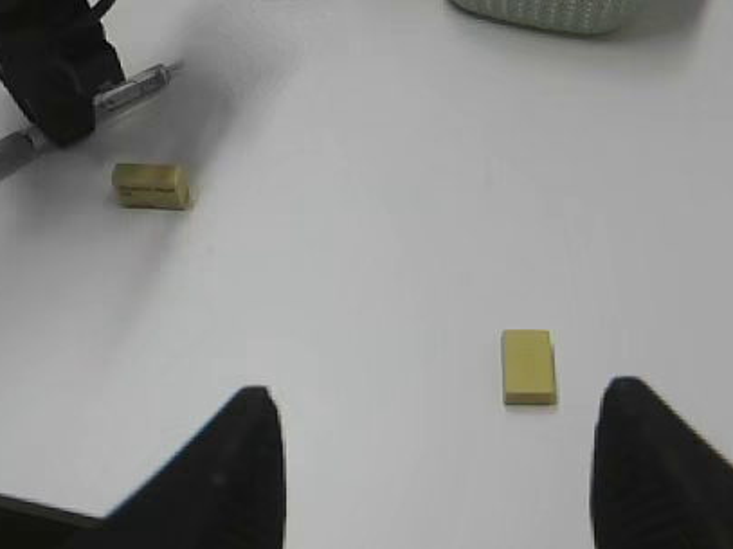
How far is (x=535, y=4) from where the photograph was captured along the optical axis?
0.503 meters

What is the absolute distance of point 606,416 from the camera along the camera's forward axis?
110mm

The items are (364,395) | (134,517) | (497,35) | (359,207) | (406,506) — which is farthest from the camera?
(497,35)

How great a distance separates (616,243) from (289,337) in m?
0.164

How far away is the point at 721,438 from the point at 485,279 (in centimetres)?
12.6

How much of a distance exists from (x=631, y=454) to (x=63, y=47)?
1.254 feet

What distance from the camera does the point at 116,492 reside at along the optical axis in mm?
362

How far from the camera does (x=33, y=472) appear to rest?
14.55 inches

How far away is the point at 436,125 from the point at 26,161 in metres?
0.212

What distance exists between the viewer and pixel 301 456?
36.5cm

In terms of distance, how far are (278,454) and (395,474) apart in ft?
0.821

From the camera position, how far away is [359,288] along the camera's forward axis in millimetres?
415

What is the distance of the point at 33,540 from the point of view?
1.249 ft

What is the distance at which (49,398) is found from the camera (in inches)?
15.33

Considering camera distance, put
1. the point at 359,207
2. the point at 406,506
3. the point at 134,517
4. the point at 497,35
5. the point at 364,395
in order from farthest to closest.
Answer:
the point at 497,35 → the point at 359,207 → the point at 364,395 → the point at 406,506 → the point at 134,517

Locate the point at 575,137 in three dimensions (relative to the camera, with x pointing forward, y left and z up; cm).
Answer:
(46.8, -11.2, 7.4)

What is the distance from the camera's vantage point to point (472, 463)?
1.177 ft

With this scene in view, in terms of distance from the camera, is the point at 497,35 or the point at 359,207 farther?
the point at 497,35

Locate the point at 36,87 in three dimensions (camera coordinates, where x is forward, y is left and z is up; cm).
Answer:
(43.9, 15.5, 8.9)

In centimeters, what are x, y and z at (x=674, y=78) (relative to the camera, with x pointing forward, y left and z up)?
(49.3, -17.6, 11.3)

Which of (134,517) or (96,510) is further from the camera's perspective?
(96,510)

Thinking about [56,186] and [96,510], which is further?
[56,186]

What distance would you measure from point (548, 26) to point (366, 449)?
0.938ft
